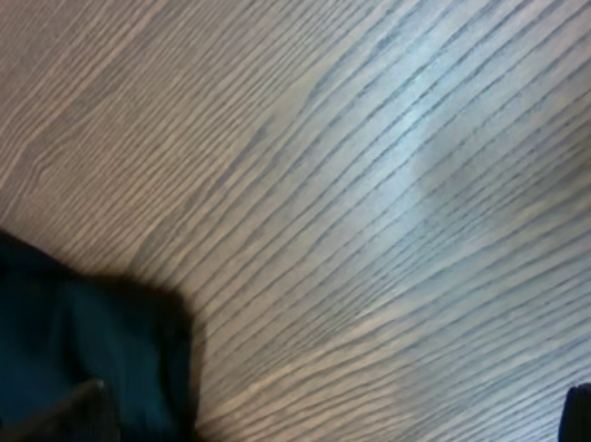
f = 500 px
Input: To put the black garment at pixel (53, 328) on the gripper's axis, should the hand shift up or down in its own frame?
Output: down
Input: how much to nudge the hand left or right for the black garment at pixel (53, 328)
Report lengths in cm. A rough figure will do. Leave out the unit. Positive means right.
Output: -20
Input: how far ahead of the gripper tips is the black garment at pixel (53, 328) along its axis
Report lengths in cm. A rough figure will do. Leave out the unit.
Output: 21
